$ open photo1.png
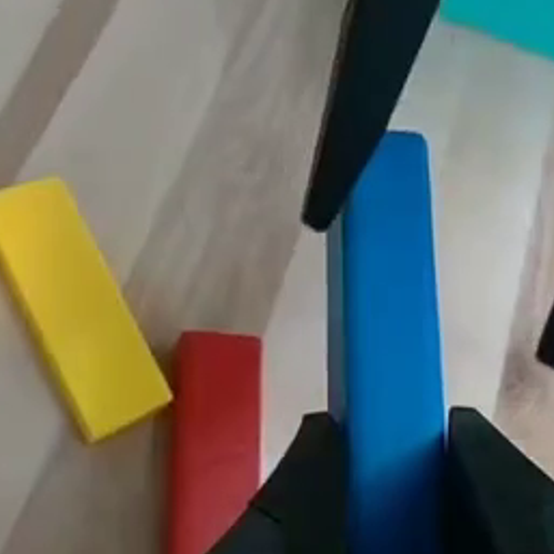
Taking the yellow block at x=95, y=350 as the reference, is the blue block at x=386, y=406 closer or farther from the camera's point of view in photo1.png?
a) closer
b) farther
a

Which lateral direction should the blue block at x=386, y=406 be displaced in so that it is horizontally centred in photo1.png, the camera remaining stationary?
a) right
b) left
b

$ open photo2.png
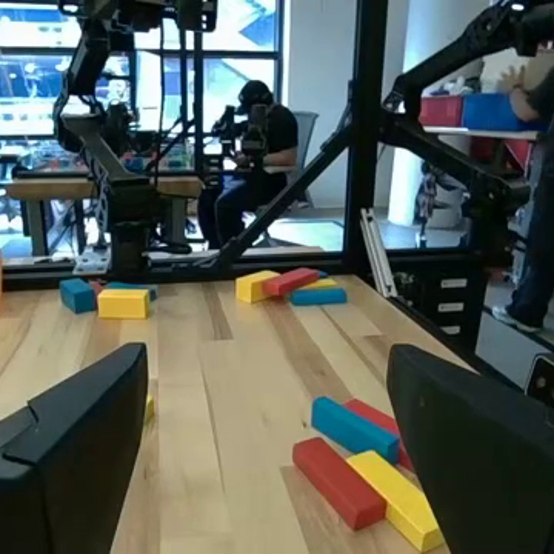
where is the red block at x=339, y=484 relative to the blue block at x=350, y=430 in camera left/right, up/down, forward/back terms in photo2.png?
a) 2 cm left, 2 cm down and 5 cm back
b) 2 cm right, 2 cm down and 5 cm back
a

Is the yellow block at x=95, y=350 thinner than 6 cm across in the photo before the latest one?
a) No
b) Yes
b

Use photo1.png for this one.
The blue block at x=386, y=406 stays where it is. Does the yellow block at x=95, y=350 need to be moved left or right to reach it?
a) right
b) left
a

